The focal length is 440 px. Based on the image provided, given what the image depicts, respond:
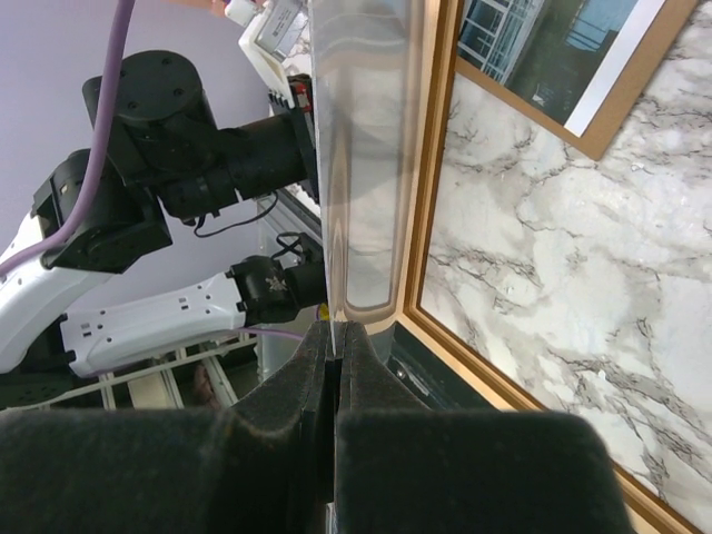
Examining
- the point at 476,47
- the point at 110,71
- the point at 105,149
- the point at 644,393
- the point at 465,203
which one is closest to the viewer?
the point at 110,71

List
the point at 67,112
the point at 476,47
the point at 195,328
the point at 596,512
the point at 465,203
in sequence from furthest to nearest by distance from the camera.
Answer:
the point at 67,112, the point at 195,328, the point at 465,203, the point at 476,47, the point at 596,512

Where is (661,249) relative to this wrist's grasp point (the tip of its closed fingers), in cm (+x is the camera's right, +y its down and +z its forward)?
(18.9, -3.2, 11.3)

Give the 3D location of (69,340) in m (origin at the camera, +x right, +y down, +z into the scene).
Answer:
(-0.309, 0.076, 0.461)

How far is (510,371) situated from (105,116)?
36.2 centimetres

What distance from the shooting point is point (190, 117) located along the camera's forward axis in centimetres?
28.3

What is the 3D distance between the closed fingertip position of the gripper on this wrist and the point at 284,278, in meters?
0.45

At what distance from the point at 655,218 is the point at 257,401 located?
0.27 meters

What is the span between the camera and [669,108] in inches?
9.51

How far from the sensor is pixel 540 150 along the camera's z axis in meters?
0.32

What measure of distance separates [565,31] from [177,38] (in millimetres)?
578

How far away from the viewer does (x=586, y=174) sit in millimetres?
290

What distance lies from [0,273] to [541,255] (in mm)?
417

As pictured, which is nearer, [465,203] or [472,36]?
[472,36]

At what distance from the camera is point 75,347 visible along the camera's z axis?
46.0 centimetres

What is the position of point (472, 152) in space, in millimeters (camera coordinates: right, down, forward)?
(96, -99, 371)

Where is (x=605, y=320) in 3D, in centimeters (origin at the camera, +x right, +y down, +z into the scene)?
(17.2, 3.6, 30.2)

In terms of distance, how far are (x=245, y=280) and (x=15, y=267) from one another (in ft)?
0.85

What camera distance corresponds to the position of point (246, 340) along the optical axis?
9.458ft

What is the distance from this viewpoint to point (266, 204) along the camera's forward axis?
2.705 feet

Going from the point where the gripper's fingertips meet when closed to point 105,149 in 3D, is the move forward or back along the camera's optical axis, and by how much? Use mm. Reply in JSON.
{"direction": "forward", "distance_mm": 113}

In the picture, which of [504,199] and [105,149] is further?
[504,199]

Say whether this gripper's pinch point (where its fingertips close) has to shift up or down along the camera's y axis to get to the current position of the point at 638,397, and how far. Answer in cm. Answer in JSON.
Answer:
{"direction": "down", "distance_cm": 6.8}

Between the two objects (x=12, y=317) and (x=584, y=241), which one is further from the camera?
(x=12, y=317)

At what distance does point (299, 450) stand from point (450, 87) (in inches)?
14.84

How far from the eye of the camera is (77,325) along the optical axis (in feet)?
1.55

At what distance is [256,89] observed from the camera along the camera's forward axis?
738 millimetres
